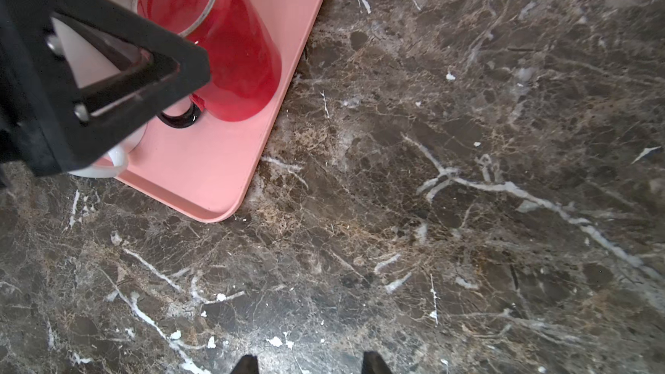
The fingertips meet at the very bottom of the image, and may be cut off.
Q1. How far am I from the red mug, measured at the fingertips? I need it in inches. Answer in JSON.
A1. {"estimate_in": 7.6}

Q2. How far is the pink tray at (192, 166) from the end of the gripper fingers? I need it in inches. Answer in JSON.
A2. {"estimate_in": 8.8}

